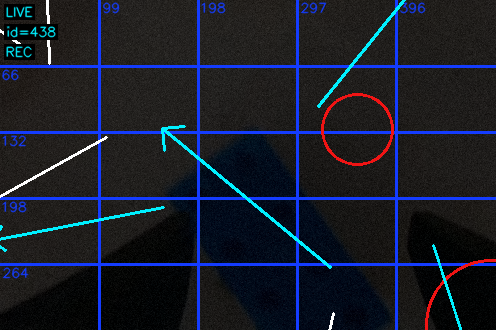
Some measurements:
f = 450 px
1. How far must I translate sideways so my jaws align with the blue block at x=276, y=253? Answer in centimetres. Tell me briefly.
Just about 0.5 cm to the left.
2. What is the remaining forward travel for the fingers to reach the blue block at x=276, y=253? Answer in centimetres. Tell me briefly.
Around 0.5 cm forward.
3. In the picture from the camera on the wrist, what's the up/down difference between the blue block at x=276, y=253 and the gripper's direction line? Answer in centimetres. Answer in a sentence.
Move 1.0 cm down.
